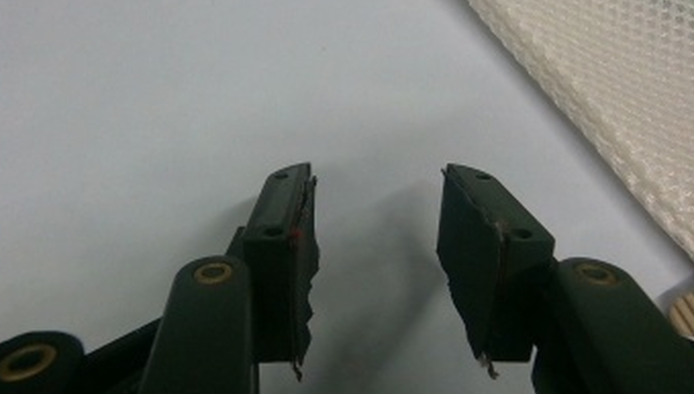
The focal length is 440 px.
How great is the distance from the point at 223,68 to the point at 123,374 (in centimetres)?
10.1

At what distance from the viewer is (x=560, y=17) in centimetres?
14.5

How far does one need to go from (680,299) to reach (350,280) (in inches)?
3.29

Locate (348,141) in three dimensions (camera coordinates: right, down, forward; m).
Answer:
(0.000, -0.016, 0.129)

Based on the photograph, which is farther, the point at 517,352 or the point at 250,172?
the point at 250,172

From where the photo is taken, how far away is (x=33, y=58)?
0.139 m

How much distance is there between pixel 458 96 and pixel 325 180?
0.050 meters

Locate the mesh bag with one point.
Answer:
(641, 76)

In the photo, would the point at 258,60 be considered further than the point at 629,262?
Yes

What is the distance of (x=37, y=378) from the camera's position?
54 mm

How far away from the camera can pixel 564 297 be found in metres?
0.065

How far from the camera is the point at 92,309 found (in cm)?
10.8

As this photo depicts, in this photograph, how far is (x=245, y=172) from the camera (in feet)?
0.409

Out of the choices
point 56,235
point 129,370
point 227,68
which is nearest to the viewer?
point 129,370

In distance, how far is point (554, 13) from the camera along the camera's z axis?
14.6 cm

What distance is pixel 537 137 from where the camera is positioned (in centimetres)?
13.2

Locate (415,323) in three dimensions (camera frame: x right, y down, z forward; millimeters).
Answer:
(17, 31, 109)

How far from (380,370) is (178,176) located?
0.244 ft
